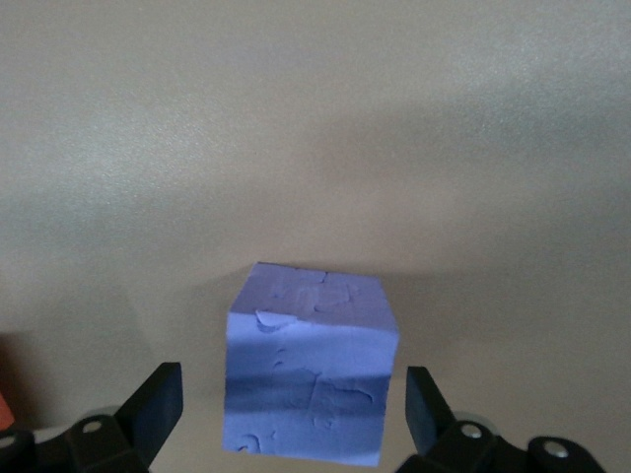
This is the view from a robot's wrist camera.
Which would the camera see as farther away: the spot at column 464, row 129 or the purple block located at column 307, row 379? The spot at column 464, row 129.
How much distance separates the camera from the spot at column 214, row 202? 18.4 cm.
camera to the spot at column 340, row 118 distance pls 17.2 cm.
